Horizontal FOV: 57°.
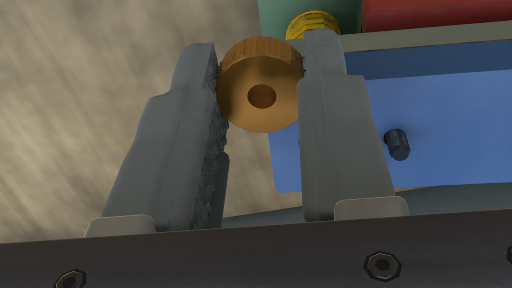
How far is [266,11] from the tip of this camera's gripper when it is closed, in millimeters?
122

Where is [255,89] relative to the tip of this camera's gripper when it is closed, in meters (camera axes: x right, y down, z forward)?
(-0.003, 0.005, -0.002)

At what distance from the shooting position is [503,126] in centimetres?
18.3

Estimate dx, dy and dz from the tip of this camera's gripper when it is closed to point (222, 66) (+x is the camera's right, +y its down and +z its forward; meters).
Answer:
(-0.013, -0.001, -0.012)

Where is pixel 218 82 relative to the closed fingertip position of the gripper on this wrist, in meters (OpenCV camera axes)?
(-0.014, 0.004, -0.015)

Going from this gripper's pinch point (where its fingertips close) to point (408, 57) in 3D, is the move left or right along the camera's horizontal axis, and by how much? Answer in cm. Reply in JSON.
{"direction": "right", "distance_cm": 5.7}

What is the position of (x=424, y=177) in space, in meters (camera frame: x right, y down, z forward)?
(0.073, 0.014, 0.202)

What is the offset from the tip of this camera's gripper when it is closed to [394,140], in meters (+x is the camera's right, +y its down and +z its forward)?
(0.052, 0.021, 0.031)

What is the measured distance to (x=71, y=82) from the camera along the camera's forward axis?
13.15 inches

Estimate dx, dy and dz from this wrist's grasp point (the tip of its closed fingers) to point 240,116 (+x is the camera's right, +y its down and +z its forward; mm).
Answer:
(-7, 14, -7)

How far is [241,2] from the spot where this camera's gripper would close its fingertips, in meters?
0.154

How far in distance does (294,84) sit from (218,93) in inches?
0.90

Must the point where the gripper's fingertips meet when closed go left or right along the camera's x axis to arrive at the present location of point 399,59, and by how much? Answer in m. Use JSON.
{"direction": "right", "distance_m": 0.054}

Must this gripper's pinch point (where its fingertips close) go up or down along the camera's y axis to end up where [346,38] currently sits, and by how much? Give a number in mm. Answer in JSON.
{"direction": "up", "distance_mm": 23}

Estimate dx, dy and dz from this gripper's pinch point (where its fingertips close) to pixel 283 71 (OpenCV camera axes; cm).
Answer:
(0.5, 0.2, -1.8)

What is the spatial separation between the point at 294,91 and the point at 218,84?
0.023m

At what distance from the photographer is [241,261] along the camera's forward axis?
0.212 ft

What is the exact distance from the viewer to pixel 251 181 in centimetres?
38.4

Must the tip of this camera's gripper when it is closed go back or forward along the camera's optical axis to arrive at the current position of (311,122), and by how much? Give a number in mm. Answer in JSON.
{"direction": "back", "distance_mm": 47}

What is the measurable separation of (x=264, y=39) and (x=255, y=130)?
28mm
